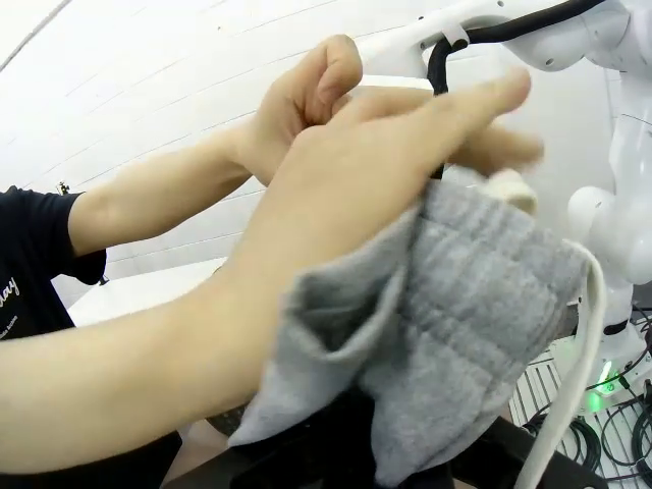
The camera is separated from pixel 466,83 by 1.44 m.
The camera is separated from pixel 633,191 by 0.42 m.
The camera is separated from pixel 561,230 by 1.61 m.
The camera is separated from pixel 583,227 by 0.53 m.
The camera is separated from pixel 210,94 by 1.63 m.
The camera is separated from pixel 150,110 by 1.70 m.
Pixel 141,83 has a depth from the camera of 1.63 m.
